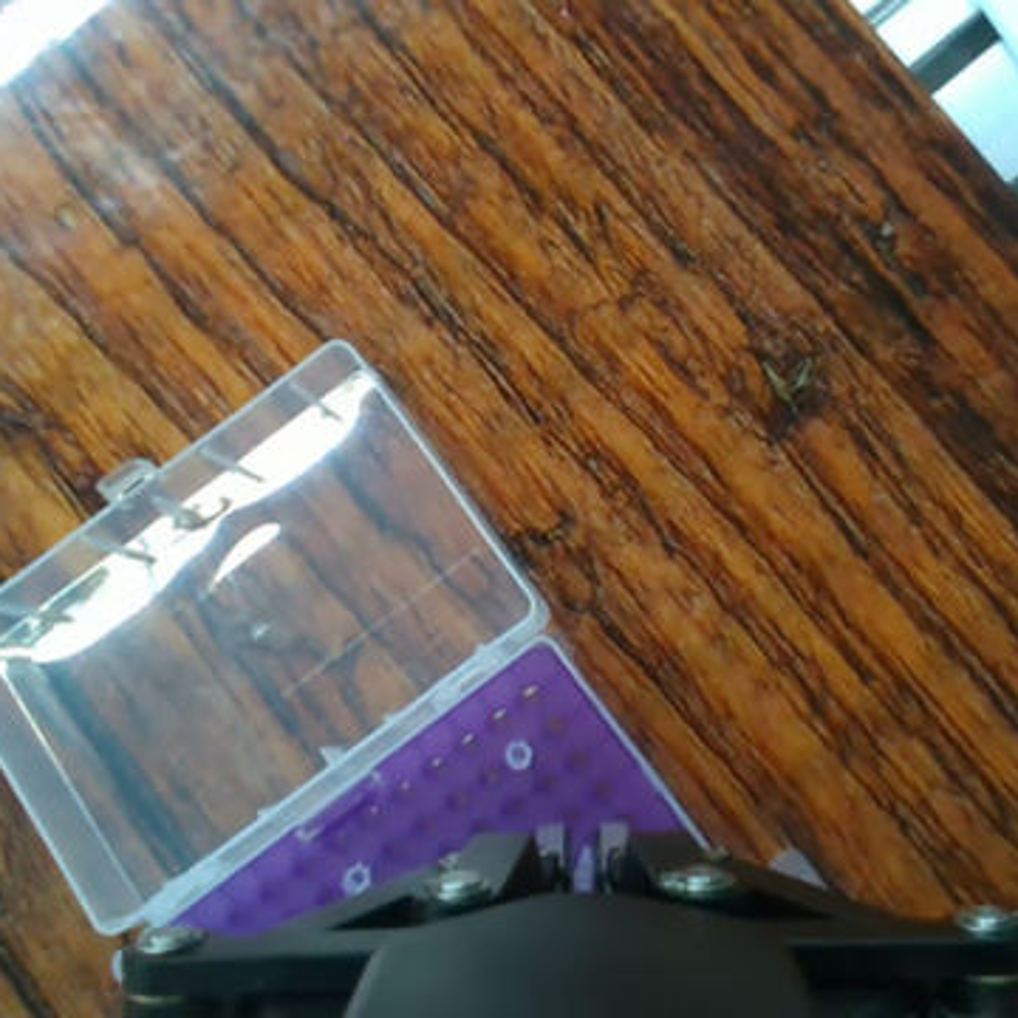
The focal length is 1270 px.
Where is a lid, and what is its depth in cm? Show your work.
Position in the image: (196, 668)
Opposite edges: (16, 787), (444, 477)
Apparent size = sqrt((444 - 16)**2 + (787 - 477)**2) = 528 px
Physical size ~ 12.8 cm
Distance = focal length * physical size / apparent size = 1270 * 12.8 / 528 = 30.8 cm
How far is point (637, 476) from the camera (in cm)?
33.1
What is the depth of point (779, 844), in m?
0.328
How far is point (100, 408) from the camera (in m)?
0.334
